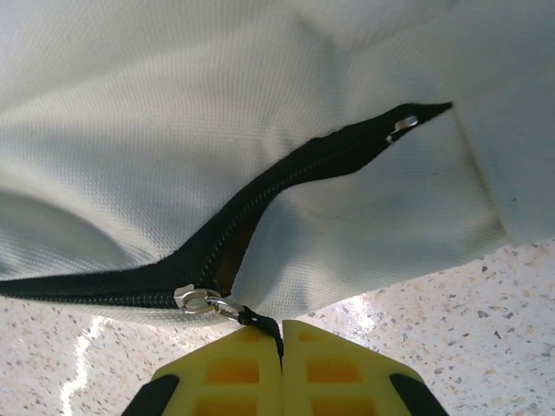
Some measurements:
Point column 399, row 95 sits 114 mm from the camera.
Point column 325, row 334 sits 80 mm from the camera.
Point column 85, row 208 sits 132 mm from the camera.
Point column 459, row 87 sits 110 mm from the camera.
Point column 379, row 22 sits 107 mm from the camera.
